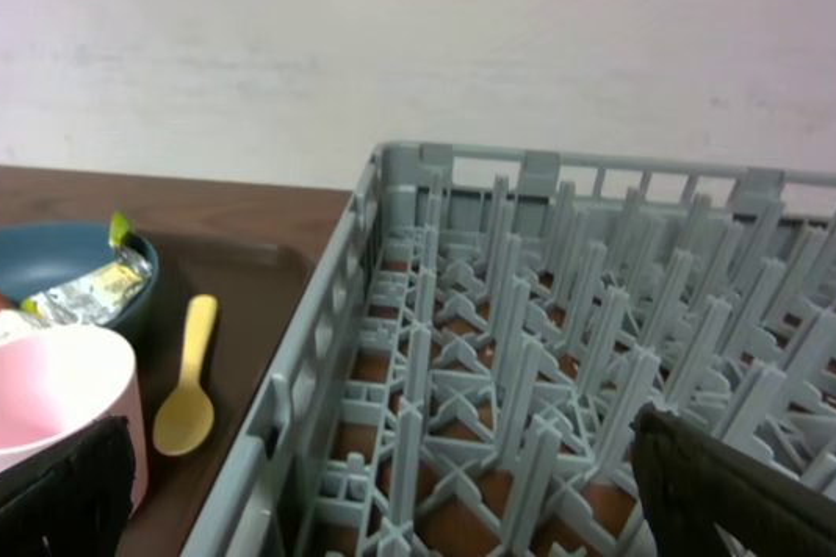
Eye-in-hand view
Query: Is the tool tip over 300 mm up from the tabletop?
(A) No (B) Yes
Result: A
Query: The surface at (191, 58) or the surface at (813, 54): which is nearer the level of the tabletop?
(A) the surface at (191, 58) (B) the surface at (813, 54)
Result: A
